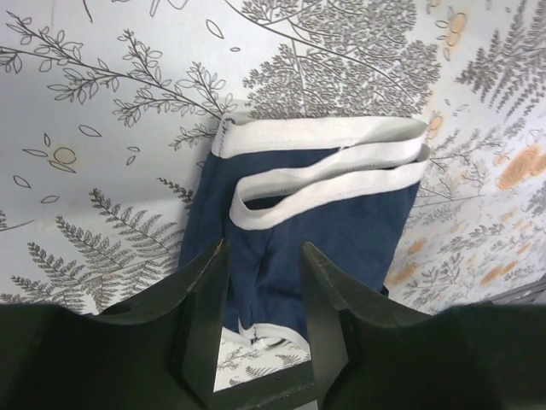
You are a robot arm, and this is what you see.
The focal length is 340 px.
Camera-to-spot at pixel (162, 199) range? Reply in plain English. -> The spot at pixel (162, 199) sits about 16.2 centimetres away.
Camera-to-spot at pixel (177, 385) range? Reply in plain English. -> The spot at pixel (177, 385) sits about 6.8 centimetres away.
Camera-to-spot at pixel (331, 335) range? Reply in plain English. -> The spot at pixel (331, 335) sits about 7.8 centimetres away.
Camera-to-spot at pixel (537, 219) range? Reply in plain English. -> The spot at pixel (537, 219) sits about 41.2 centimetres away.
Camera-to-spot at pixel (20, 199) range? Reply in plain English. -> The spot at pixel (20, 199) sits about 13.3 centimetres away.
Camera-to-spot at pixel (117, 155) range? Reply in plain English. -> The spot at pixel (117, 155) sits about 14.0 centimetres away.
